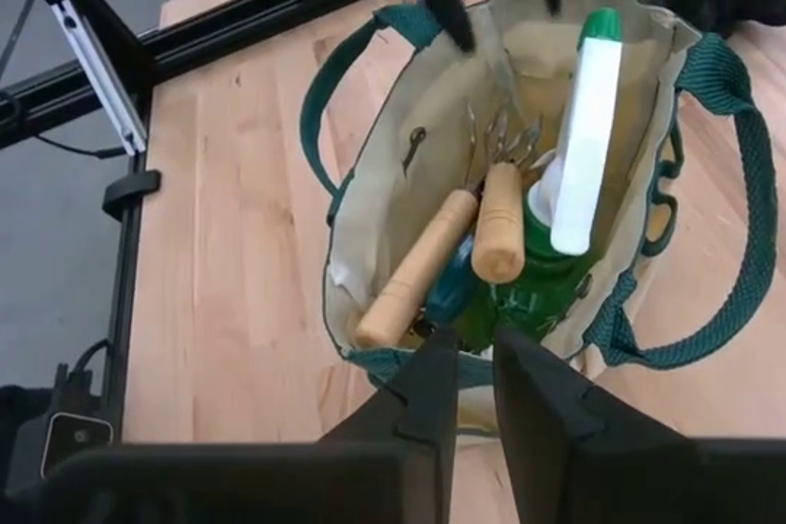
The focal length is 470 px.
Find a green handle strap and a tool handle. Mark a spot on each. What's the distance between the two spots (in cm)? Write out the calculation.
Green handle strap: pixel (713, 79), depth ≈ 17.4 cm
Tool handle: pixel (386, 320), depth ≈ 17.7 cm
Difference across the image ≈ 15.2 cm
Depth difference = 17.7 − 17.4 = 0.3 cm
Straight-line distance = √(difference across the image² + depth difference²) = √(15.2² + 0.3²) = 15.2 cm
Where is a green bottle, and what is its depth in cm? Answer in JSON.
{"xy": [529, 303], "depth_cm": 21.6}
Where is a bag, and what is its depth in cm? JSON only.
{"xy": [677, 60], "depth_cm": 18.3}
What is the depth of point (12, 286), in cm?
151.6
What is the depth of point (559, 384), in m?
0.07
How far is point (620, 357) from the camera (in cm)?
15.5
